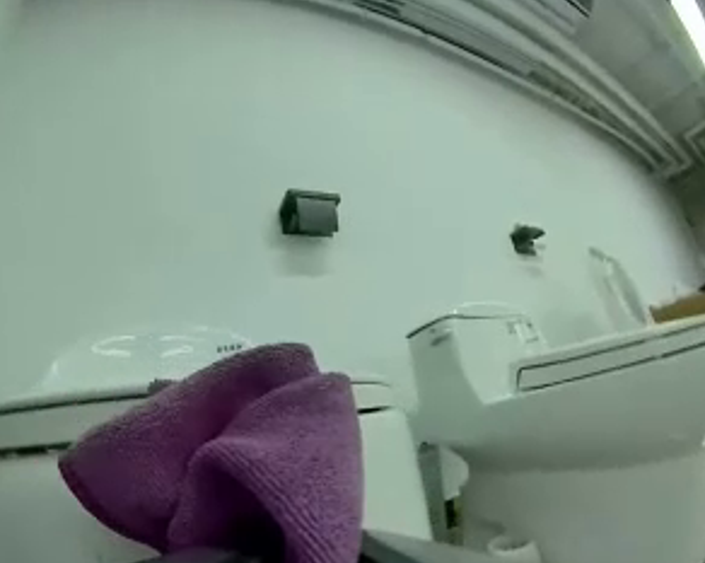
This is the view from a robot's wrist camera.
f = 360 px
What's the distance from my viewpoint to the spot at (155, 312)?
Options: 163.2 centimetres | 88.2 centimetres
88.2 centimetres
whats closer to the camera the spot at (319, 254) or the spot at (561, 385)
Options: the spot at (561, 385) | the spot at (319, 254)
the spot at (561, 385)
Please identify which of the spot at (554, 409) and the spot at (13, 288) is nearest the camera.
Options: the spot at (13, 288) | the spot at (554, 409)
the spot at (554, 409)
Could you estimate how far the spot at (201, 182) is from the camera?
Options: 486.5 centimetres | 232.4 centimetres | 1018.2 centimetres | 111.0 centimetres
111.0 centimetres
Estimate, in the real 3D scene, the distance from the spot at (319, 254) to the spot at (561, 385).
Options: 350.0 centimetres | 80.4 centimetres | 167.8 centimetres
80.4 centimetres
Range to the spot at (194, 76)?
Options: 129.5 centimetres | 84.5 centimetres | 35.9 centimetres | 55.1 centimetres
129.5 centimetres
